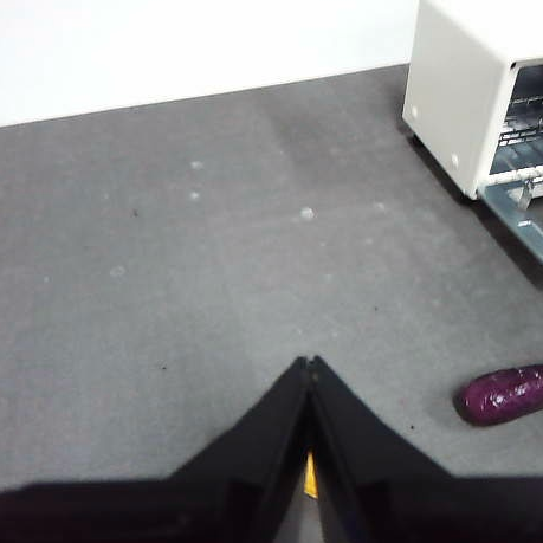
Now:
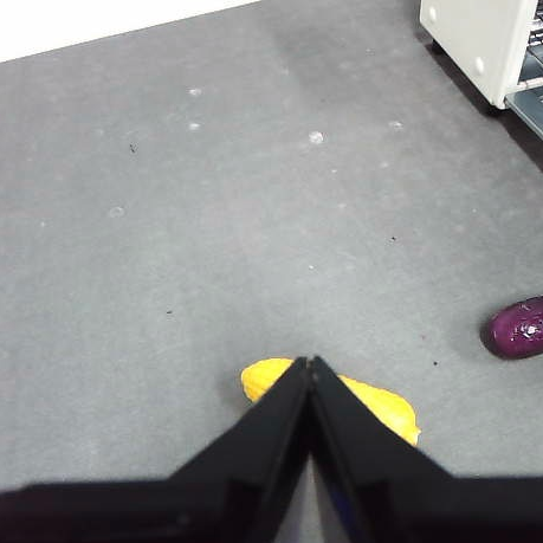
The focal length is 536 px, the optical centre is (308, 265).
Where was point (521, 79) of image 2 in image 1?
[491, 173]
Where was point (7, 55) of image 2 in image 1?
[20, 118]
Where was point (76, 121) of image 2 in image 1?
[83, 184]
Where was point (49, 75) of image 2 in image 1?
[59, 140]
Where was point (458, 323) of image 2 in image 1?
[433, 391]
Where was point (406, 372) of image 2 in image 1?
hidden
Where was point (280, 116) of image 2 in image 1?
[275, 192]
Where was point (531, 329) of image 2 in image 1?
[499, 398]
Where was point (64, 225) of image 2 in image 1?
[67, 281]
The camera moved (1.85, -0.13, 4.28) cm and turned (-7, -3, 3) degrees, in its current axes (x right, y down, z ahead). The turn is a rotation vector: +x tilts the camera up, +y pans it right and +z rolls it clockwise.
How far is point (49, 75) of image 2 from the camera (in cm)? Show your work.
In image 1: (59, 140)
Lens distortion: small
With the camera's turn undone = (59, 140) rotated by (7, 3, -3) degrees = (76, 85)
Parallax in x = 76 - 49 = 27 px
Pixels from centre = 76 - 308 = -232 px
Depth = (focal length * move right - pixels from centre * move ahead) / parallax = (536 * 1.85 - (-232) * 4.28) / 27 = (991.6 - (-992.96)) / 27 = 1984.56 / 27 = 73.5 cm
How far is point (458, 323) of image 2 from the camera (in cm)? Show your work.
In image 1: (433, 391)
Lens distortion: small
With the camera's turn undone = (433, 391) rotated by (7, 3, -3) degrees = (465, 317)
Parallax in x = 465 - 458 = 7 px, too small to triangulate
Depth ≈ 44.7 cm
